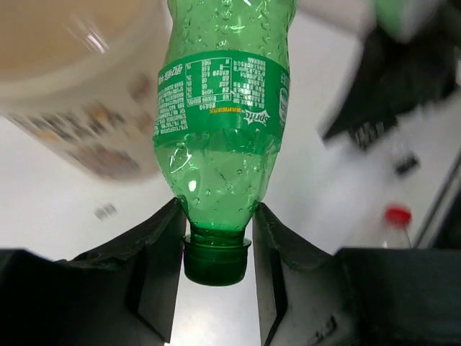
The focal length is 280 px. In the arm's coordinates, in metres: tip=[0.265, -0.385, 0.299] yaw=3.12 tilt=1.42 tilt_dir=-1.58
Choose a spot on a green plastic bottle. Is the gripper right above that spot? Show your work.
Green plastic bottle: at (223, 116)
Going straight down, the gripper lands at: (218, 207)
Gap right in the image: about 0.005 m
Gap up in the image: about 0.012 m
Image right, in the arm's axes = (cos(yaw), sin(yaw)) = (cos(3.12), sin(3.12)) = (-1.000, 0.022)
Image up, in the arm's axes = (-sin(yaw), cos(yaw)) = (-0.022, -1.000)
Move = gap right * image right + gap up * image up = 0.005 * (-1.000, 0.022) + 0.012 * (-0.022, -1.000) = (-0.005, -0.012) m
Goal = tip + move = (0.265, -0.385) + (-0.005, -0.012) = (0.260, -0.397) m
Distance to move = sqrt((-0.005)^2 + (-0.012)^2) = 0.013 m
Lined up (within 0.02 m)? 0.013 < 0.02, so yes
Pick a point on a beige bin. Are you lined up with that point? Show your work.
Beige bin: at (65, 86)
Going straight down, the gripper lands at: (218, 207)
Gap right in the image: about -0.139 m
Gap up in the image: about 0.124 m
Image right, in the arm's axes = (cos(yaw), sin(yaw)) = (cos(3.12), sin(3.12)) = (-1.000, 0.022)
Image up, in the arm's axes = (-sin(yaw), cos(yaw)) = (-0.022, -1.000)
Move = gap right * image right + gap up * image up = -0.139 * (-1.000, 0.022) + 0.124 * (-0.022, -1.000) = (0.136, -0.127) m
Goal = tip + move = (0.265, -0.385) + (0.136, -0.127) = (0.401, -0.512) m
Distance to move = sqrt(0.136^2 + (-0.127)^2) = 0.186 m
Lined up (within 0.02 m)? 0.186 >= 0.02, so no
